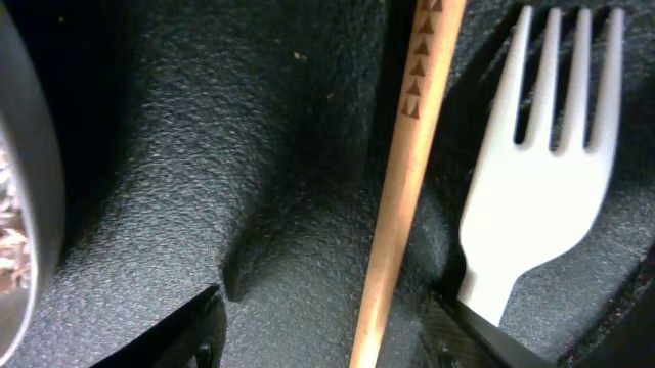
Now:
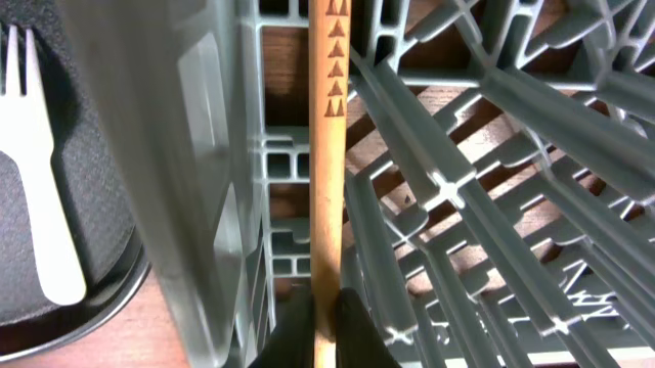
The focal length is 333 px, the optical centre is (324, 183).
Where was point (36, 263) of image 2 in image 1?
out of view
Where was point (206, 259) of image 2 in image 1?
on the gripper
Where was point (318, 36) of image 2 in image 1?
moved
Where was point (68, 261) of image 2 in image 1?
out of view
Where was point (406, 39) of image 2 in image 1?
out of view
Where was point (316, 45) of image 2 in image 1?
moved
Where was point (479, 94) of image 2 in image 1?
out of view
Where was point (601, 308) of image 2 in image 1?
out of view
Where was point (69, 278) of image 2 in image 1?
out of view
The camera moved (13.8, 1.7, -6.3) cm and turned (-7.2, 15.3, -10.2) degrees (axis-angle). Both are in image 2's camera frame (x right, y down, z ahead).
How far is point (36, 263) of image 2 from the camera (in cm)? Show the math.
Same point in image 1: out of view, so can't triangulate
Depth by eye: about 18.6 cm
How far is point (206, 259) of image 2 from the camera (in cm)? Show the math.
Same point in image 1: it moves with the camera, so can't triangulate
Depth by eye: about 7.3 cm
